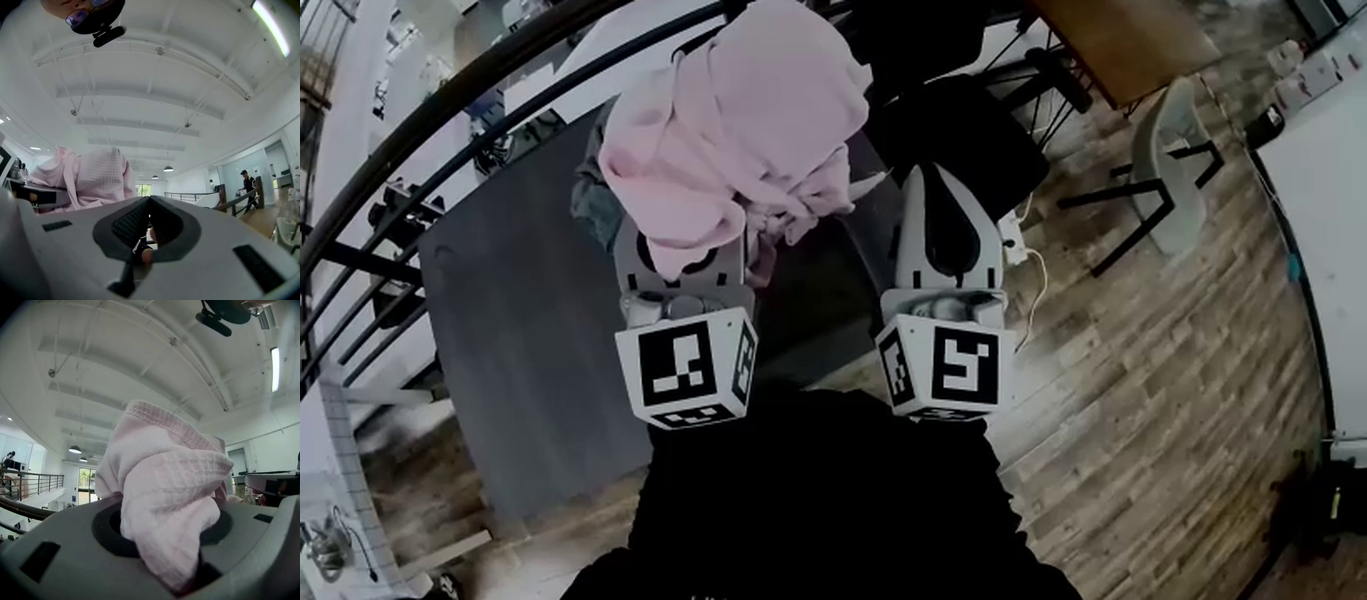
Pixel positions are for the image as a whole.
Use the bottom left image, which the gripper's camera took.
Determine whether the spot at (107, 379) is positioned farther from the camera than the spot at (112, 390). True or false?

false

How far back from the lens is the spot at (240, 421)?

~6.6 feet

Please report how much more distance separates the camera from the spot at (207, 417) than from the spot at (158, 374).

~4.0 feet

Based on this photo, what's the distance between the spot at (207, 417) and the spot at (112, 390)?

~11.8 feet

